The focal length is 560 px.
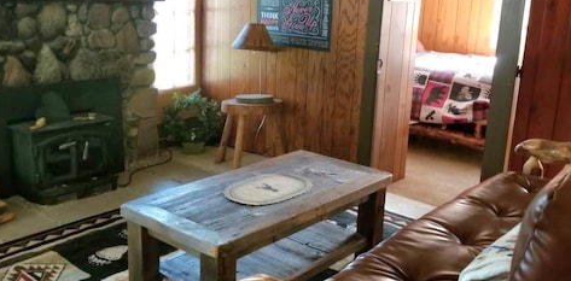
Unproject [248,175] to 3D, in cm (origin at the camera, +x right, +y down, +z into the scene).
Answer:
(-17, 16, 259)

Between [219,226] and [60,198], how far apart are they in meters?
1.83

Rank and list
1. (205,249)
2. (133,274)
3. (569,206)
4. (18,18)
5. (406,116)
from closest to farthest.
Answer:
(569,206) < (205,249) < (133,274) < (18,18) < (406,116)

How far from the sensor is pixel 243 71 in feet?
15.3

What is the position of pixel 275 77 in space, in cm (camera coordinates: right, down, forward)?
(-8, -50, 444)

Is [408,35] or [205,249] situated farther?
[408,35]

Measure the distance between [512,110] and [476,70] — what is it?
1653 millimetres

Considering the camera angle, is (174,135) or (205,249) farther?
(174,135)

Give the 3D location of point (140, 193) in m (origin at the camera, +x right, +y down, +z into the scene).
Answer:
(-0.96, 0.35, 3.69)

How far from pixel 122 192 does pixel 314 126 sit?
4.91ft

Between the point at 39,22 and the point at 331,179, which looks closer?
the point at 331,179

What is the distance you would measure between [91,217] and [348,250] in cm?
158

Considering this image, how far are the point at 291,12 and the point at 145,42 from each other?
1131mm

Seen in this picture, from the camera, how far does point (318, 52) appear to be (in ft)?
13.5

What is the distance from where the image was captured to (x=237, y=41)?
13.4 feet

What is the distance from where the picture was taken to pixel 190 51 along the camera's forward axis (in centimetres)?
486

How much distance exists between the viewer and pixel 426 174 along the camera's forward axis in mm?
4433

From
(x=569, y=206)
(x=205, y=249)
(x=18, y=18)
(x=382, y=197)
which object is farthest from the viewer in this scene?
(x=18, y=18)

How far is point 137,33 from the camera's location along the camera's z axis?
13.5 feet

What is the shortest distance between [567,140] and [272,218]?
6.22ft

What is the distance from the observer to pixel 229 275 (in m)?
1.97

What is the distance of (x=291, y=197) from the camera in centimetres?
233

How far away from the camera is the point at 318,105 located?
166 inches
